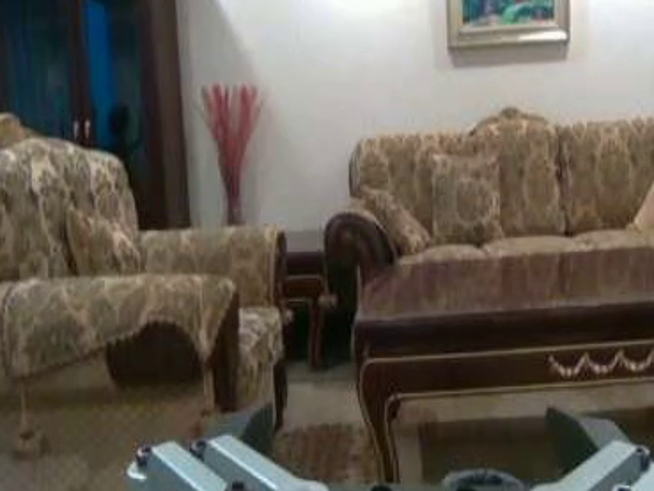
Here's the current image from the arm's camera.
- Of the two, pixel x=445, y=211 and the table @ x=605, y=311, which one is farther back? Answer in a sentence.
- Of pixel x=445, y=211 and the table @ x=605, y=311, the one sitting further away is pixel x=445, y=211.
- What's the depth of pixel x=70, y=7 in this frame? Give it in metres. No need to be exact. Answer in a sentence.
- Pixel x=70, y=7 sits 3.5 m from the camera.
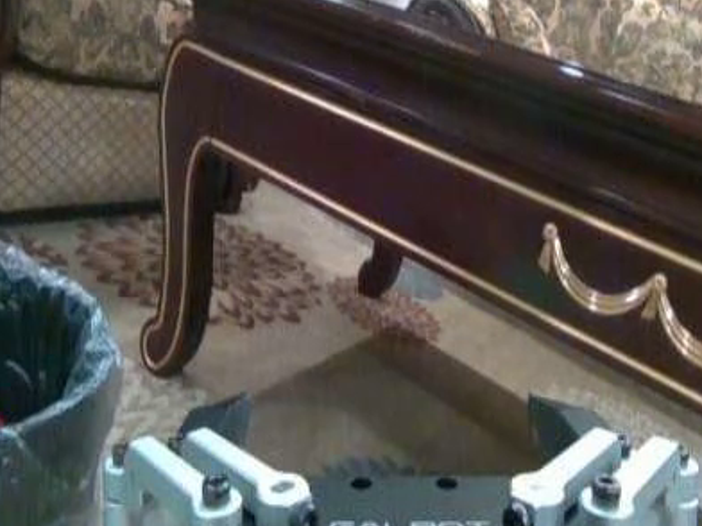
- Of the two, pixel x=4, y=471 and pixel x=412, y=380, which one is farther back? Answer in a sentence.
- Of pixel x=4, y=471 and pixel x=412, y=380, the one sitting further away is pixel x=412, y=380.
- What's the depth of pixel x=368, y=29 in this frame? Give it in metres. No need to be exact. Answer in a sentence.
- Pixel x=368, y=29 sits 0.7 m from the camera.
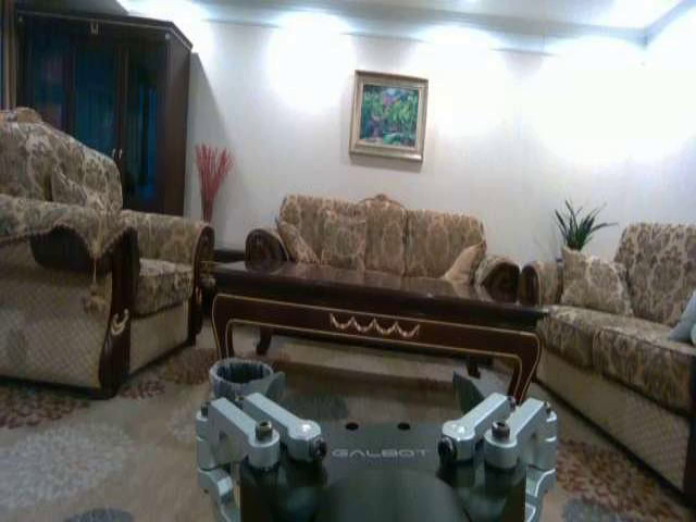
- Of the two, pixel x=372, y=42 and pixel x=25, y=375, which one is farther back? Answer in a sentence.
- Of pixel x=372, y=42 and pixel x=25, y=375, the one sitting further away is pixel x=372, y=42.
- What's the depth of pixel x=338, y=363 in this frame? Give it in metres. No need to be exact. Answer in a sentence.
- Pixel x=338, y=363 sits 2.5 m from the camera.
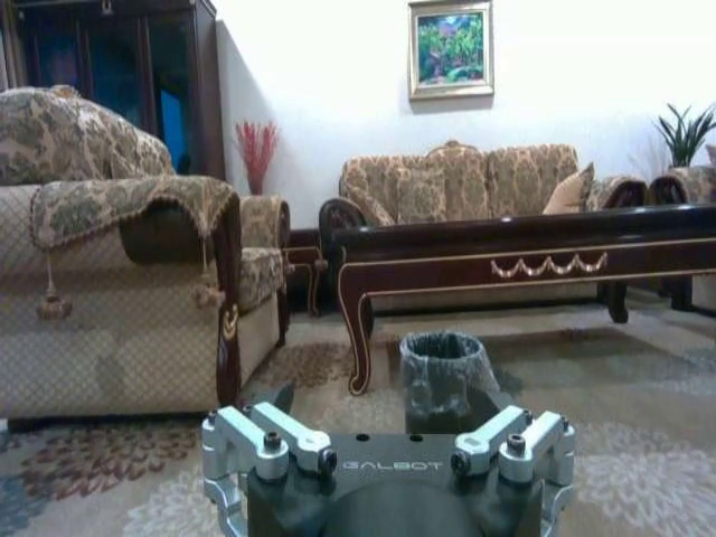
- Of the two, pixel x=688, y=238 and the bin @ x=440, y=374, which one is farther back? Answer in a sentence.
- Of pixel x=688, y=238 and the bin @ x=440, y=374, the one sitting further away is pixel x=688, y=238.
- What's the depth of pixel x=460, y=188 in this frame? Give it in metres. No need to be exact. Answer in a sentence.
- Pixel x=460, y=188 sits 3.1 m from the camera.
